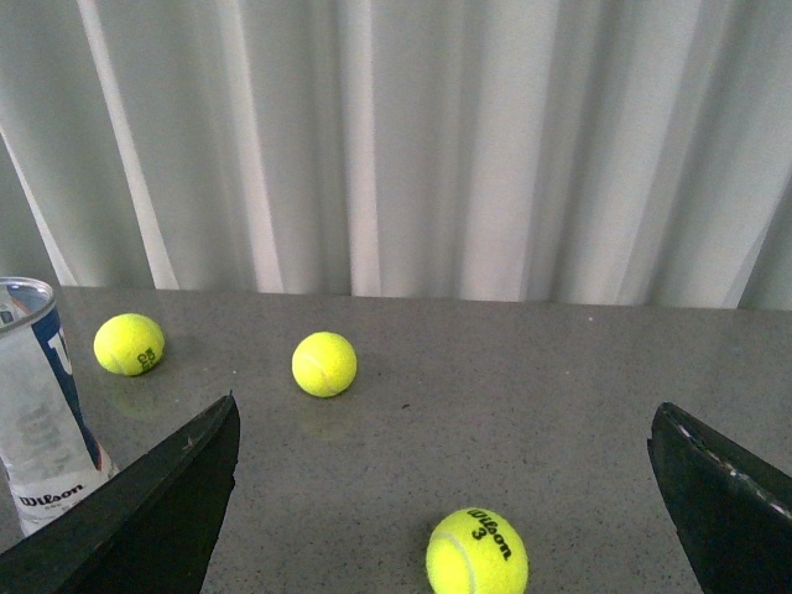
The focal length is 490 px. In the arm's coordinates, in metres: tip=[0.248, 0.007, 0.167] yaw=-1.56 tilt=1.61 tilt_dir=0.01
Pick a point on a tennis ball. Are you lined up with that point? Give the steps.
Tennis ball: pixel (475, 552)
Going straight down, the gripper lands: below the picture
Gap right in the picture: about 0.037 m
Gap up in the picture: about 0.125 m
Picture right, in the arm's axes = (cos(yaw), sin(yaw)) = (cos(-1.56), sin(-1.56)) = (0.011, -1.000)
Picture up, in the arm's axes = (-sin(yaw), cos(yaw)) = (1.000, 0.011)
Move = gap right * picture right + gap up * picture up = 0.037 * (0.011, -1.000) + 0.125 * (1.000, 0.011) = (0.125, -0.036) m
New position = tip + move = (0.248, 0.007) + (0.125, -0.036) = (0.373, -0.029) m
Distance to move = sqrt(0.125^2 + (-0.036)^2) = 0.130 m
Lined up (within 0.02 m)? 0.130 >= 0.02, so no
